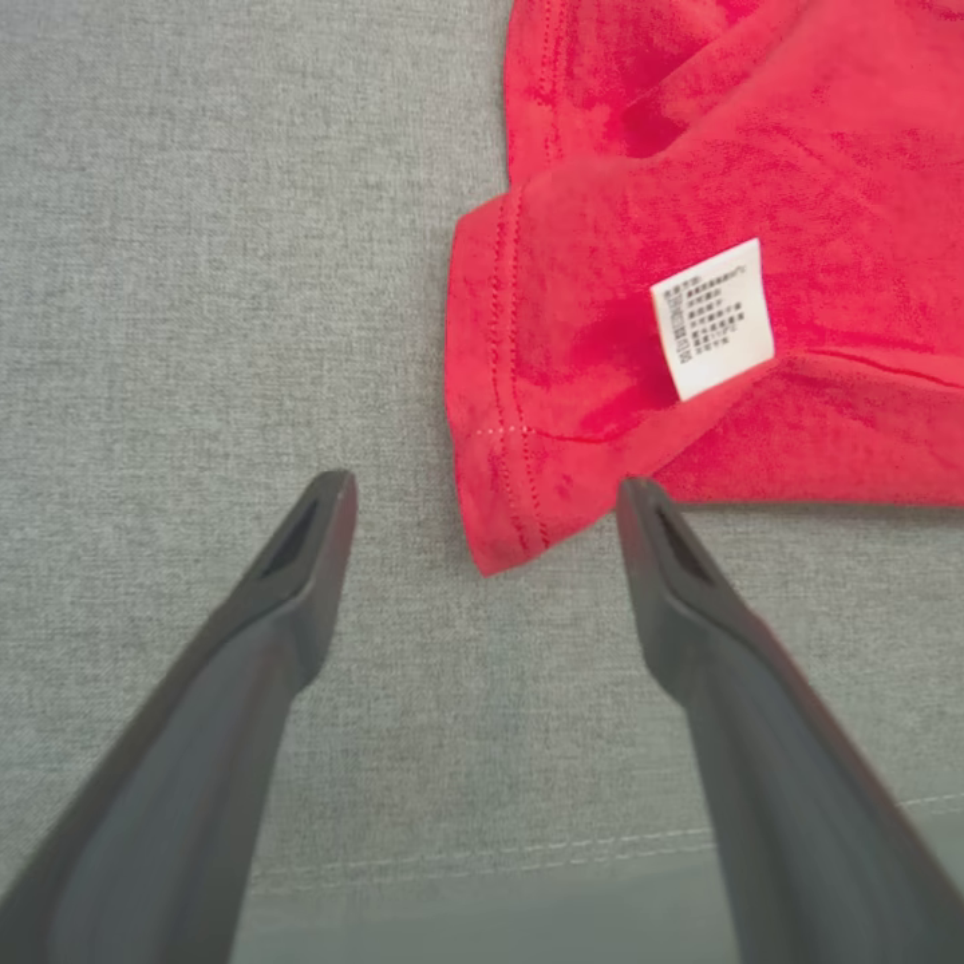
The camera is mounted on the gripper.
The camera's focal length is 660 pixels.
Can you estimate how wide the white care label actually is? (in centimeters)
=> about 2.5 centimetres
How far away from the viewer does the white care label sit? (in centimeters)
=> about 15.0 centimetres
